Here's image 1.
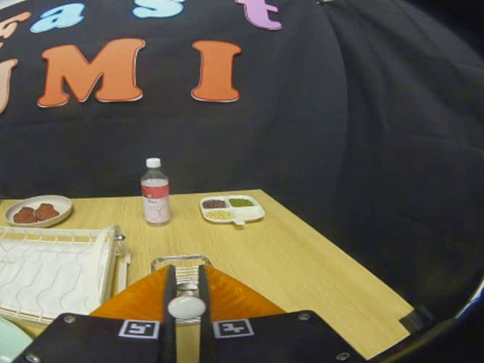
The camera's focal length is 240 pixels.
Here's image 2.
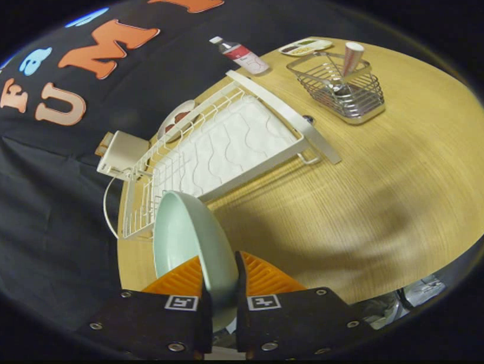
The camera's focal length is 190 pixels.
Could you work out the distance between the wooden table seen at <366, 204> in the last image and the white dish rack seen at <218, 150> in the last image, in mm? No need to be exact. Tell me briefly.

Roughly 282 mm.

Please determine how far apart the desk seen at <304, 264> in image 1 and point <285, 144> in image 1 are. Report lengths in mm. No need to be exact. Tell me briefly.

525 mm or so.

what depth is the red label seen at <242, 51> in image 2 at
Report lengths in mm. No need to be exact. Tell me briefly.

Its depth is about 376 mm.

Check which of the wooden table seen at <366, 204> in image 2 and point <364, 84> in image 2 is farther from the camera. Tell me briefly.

That would be point <364, 84> in image 2.

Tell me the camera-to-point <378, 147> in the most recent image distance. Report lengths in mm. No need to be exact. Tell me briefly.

Looks like 189 mm.

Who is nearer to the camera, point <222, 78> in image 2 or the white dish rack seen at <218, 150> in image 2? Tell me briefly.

The white dish rack seen at <218, 150> in image 2 is closer.

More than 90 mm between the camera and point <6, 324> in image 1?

yep

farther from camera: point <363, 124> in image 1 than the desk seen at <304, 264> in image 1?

yep

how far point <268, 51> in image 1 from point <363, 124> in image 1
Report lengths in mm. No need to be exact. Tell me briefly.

~465 mm

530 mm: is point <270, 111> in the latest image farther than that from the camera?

nope

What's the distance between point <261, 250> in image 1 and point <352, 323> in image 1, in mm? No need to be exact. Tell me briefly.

Roughly 257 mm in a straight line.

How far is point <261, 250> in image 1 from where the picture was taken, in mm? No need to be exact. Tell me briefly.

Its depth is about 470 mm.

